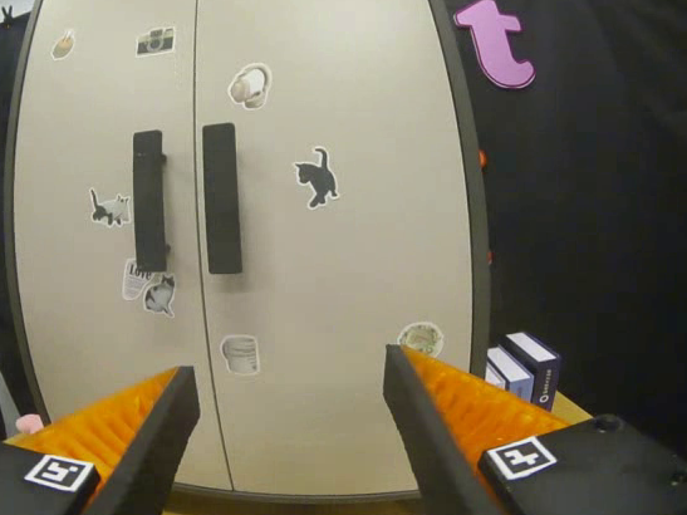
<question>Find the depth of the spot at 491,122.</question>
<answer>83.0 centimetres</answer>
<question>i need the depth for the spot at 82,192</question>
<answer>35.5 centimetres</answer>
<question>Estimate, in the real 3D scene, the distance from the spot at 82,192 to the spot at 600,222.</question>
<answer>104.8 centimetres</answer>
